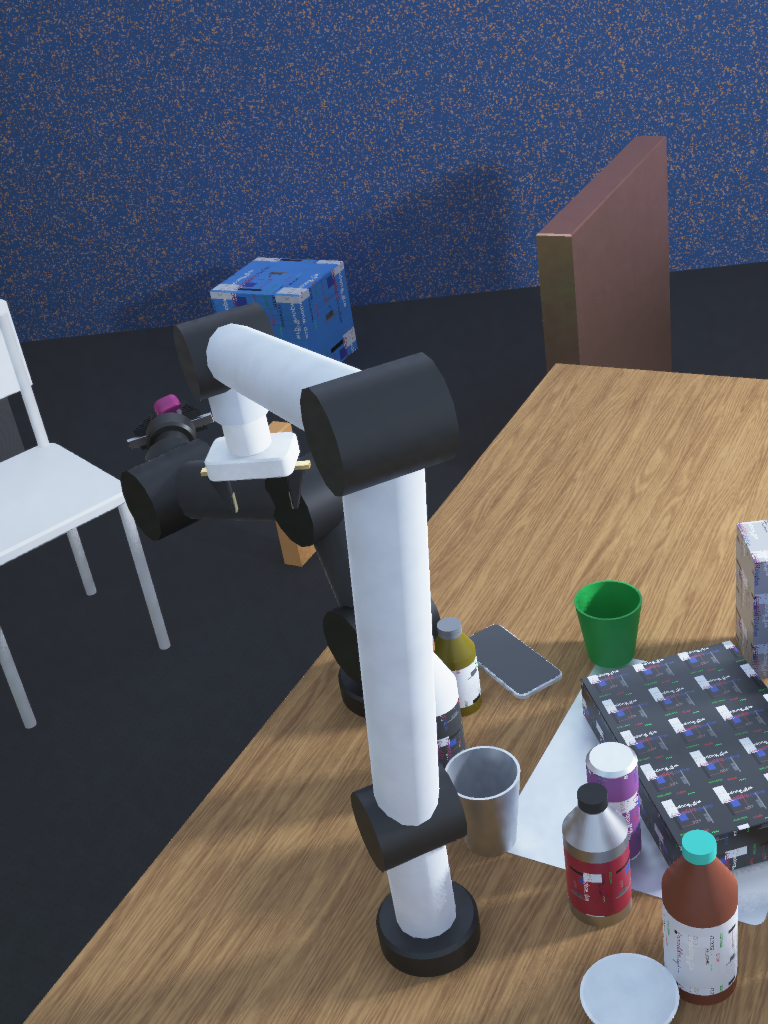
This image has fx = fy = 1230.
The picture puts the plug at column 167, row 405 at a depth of 1.84 metres.
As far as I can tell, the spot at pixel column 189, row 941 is 1.32 metres from the camera.
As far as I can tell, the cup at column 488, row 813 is 1.31 metres from the camera.
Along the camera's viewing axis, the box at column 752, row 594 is 1.49 metres out.
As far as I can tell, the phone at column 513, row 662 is 1.63 metres from the camera.
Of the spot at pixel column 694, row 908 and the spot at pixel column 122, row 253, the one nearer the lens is the spot at pixel column 694, row 908.
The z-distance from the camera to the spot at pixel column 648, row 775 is 1.35 metres.
